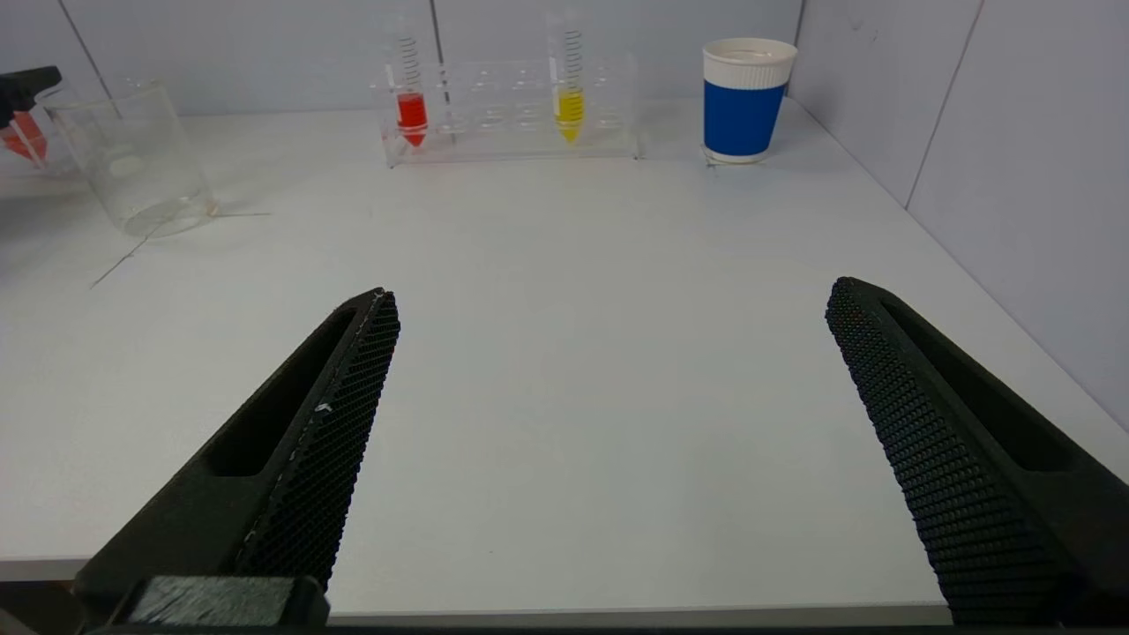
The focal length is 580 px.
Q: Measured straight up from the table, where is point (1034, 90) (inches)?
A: 4.4 inches.
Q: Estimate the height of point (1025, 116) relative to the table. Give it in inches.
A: 3.8 inches.
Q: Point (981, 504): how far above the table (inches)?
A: 5.7 inches.
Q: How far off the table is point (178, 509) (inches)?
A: 6.0 inches.
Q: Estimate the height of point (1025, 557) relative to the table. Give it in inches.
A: 5.8 inches.
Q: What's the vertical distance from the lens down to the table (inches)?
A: 8.4 inches.
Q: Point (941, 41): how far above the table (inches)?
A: 4.5 inches.
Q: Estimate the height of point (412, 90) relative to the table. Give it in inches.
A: 2.4 inches.
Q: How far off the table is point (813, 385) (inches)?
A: 0.0 inches.
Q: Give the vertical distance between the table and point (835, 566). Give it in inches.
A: 0.0 inches.
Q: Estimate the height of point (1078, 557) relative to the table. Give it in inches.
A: 6.0 inches.
